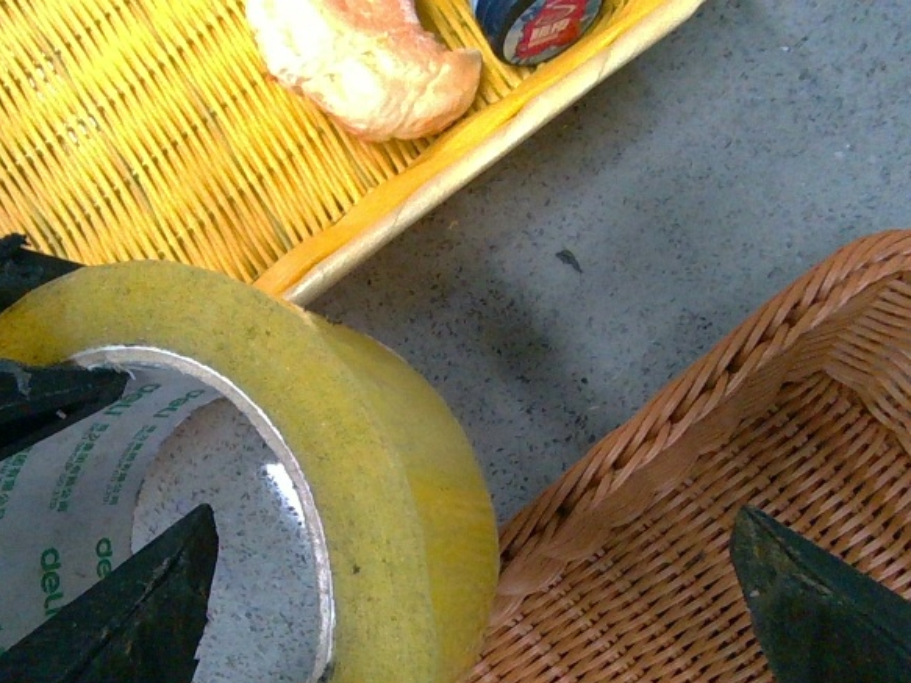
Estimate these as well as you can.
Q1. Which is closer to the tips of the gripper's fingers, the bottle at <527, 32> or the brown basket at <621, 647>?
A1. the brown basket

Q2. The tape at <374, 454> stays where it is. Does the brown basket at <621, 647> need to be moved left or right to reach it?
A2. left

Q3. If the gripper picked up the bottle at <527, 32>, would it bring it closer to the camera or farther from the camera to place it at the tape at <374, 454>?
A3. closer

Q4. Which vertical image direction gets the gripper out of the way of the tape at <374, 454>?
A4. down

